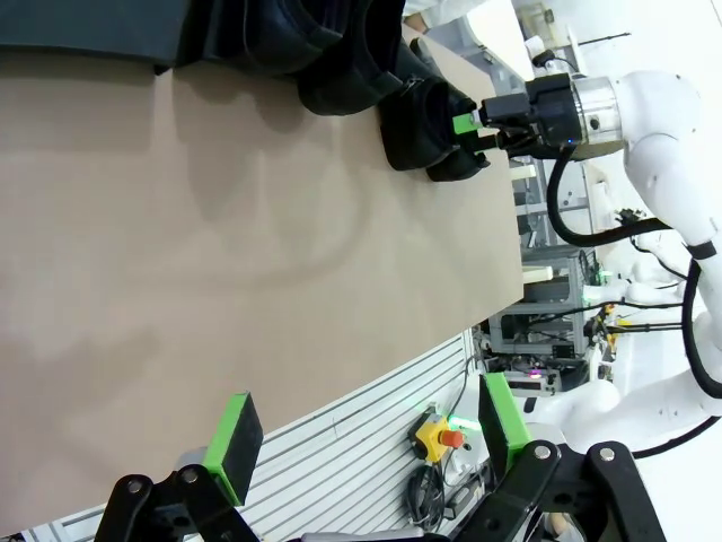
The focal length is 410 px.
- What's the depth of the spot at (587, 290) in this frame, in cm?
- 237.7 cm
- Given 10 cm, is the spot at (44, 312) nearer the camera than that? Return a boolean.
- False
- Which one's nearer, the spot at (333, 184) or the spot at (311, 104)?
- The spot at (311, 104)
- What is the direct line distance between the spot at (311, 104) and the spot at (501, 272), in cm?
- 66.2 cm
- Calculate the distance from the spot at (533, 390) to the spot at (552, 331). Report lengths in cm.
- 44.9 cm
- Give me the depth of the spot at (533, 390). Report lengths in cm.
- 266.0 cm
